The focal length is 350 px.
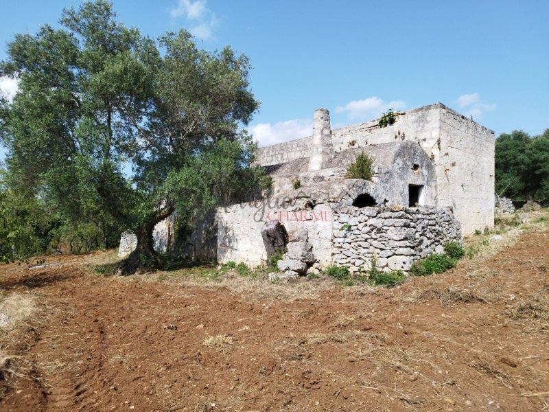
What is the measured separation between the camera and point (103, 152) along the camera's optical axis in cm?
1169

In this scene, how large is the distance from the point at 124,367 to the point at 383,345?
141 inches

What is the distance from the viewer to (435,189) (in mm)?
14891

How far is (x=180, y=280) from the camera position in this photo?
38.3 feet

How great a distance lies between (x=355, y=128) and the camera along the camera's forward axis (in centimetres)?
1708

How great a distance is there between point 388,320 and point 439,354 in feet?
4.87

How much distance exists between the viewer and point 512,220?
18.7 meters

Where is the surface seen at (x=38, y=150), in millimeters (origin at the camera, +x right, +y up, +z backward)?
(-7746, 1833, -11602)

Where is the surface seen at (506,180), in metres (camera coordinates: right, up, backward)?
(21.10, 2.27, -32.16)

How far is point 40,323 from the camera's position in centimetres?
661

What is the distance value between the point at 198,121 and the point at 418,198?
9.42 m

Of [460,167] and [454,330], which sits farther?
[460,167]

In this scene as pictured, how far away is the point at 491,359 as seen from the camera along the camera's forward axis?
4.38 meters

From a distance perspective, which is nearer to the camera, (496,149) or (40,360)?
(40,360)

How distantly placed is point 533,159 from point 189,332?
3482 centimetres

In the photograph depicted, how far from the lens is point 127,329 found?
6.42 meters

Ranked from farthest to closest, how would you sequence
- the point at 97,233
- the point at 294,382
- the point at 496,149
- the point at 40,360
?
the point at 496,149 > the point at 97,233 > the point at 40,360 > the point at 294,382

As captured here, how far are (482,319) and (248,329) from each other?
3.82 metres

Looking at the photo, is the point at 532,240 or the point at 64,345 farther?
the point at 532,240

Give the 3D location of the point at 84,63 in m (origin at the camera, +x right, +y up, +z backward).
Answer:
(-6.46, 4.84, -12.05)

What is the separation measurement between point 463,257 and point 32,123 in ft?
44.4

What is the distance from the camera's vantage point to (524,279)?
24.3 feet

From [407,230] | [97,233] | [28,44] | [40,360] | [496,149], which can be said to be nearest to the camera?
[40,360]
